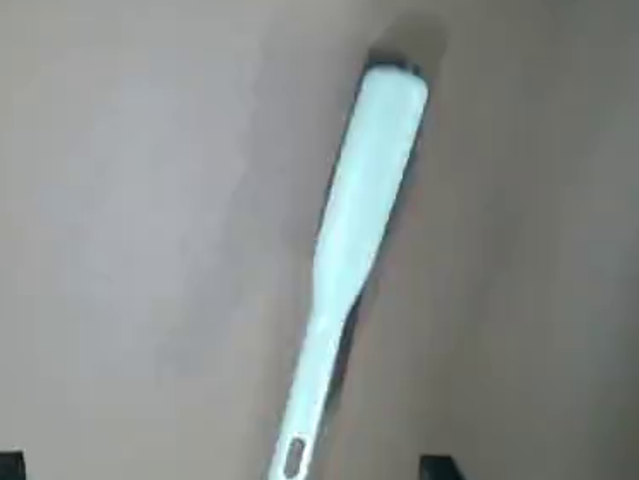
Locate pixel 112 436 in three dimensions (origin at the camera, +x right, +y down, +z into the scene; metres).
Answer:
(-0.165, 0.156, 0.514)

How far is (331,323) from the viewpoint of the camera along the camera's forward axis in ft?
1.39

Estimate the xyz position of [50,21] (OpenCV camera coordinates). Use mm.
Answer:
(-175, -142, 419)

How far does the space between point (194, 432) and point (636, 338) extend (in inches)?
13.06

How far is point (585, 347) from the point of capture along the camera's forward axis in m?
0.49

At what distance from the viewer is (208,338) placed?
0.49 metres

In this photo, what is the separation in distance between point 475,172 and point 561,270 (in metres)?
0.09

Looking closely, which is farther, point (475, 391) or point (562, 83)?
point (475, 391)

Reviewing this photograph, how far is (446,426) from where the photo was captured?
1.669 feet

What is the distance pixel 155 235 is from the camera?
0.46 metres

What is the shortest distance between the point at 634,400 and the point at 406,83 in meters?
0.30

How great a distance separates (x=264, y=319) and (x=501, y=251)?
17.2 centimetres

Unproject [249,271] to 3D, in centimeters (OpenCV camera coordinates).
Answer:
(-5.1, 2.3, 47.2)

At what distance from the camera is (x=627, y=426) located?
0.51 meters

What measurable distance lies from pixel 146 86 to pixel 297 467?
267 mm

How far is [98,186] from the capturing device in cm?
45.2

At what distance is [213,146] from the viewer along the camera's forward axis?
1.458ft

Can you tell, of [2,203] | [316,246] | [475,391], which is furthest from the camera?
[475,391]

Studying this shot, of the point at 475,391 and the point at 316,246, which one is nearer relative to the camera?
the point at 316,246

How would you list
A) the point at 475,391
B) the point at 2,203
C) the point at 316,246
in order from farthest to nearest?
the point at 475,391, the point at 2,203, the point at 316,246

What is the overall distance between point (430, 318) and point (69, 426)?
29.4 cm

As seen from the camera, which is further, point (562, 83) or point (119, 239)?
point (119, 239)

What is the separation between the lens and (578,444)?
1.684ft
